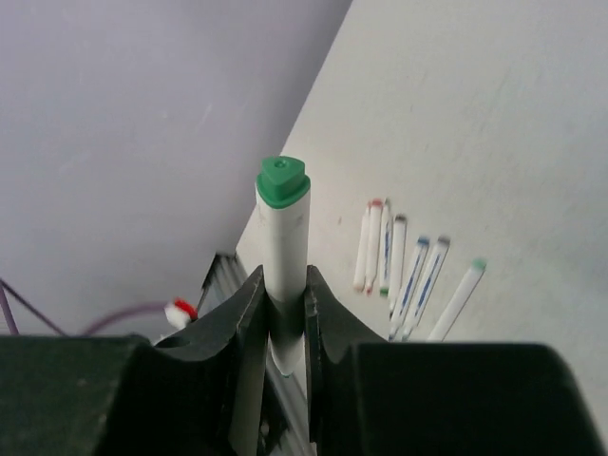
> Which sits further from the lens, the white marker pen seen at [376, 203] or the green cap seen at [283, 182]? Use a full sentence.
Of the green cap seen at [283, 182] and the white marker pen seen at [376, 203], the one with the larger depth is the white marker pen.
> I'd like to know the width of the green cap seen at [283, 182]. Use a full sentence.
Side to side, the width of the green cap seen at [283, 182] is about 1.3 cm.
